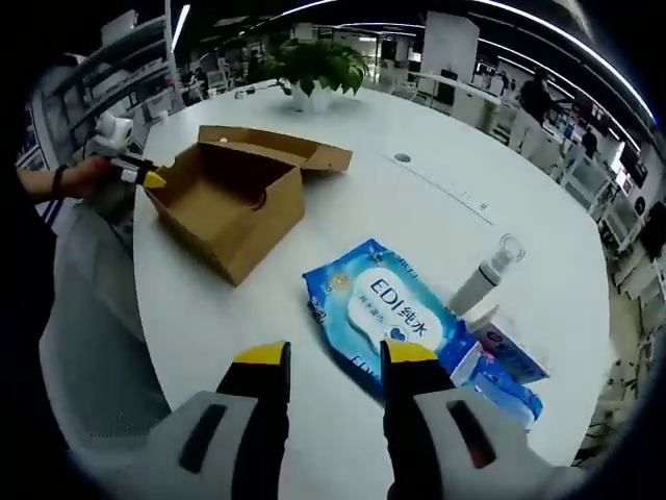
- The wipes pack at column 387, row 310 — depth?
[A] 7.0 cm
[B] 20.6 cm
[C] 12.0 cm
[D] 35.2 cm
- [B]
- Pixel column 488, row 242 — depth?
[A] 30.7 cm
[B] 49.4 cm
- [A]
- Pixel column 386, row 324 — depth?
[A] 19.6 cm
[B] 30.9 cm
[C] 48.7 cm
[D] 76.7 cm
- [A]
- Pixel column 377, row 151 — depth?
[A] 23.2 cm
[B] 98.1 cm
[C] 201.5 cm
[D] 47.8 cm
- [D]
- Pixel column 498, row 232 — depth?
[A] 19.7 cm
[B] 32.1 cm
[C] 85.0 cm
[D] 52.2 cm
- [B]
